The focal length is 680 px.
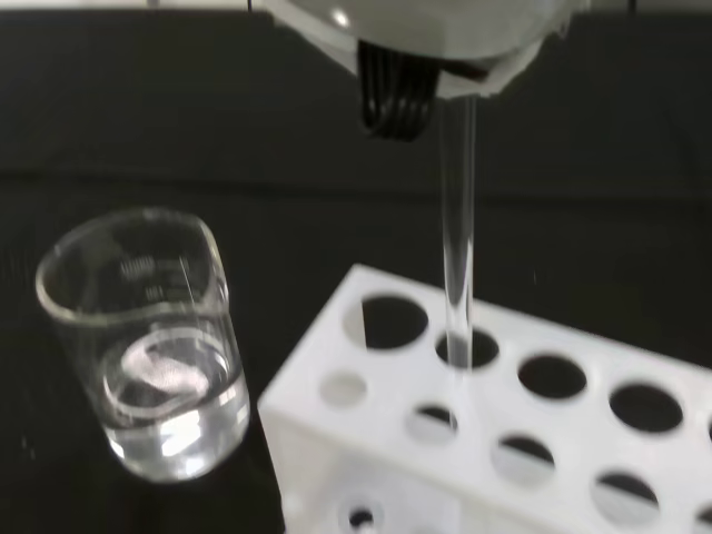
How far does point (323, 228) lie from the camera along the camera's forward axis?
1.429 ft

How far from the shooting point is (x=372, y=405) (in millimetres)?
219

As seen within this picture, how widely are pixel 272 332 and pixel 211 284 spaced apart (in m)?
0.11

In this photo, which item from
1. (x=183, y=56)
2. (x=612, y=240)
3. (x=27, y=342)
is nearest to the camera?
(x=27, y=342)

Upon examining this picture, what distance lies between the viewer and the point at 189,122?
0.55 metres

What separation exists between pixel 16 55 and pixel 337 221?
431mm

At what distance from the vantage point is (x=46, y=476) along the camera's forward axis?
12.11 inches

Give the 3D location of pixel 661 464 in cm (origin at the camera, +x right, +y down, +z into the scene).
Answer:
(8.7, 5.7, 19.7)

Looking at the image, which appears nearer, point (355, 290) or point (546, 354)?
point (546, 354)

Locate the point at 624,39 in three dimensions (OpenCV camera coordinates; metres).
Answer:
(0.240, -0.208, 0.622)

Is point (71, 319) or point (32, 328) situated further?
point (32, 328)

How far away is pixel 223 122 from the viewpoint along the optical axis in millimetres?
546

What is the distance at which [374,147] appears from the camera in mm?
507

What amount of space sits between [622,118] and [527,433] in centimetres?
38.0

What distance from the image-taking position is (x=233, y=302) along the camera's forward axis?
0.39m

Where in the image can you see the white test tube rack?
[490,446]

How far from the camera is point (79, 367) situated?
0.27 metres

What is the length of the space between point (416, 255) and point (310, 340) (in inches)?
7.12
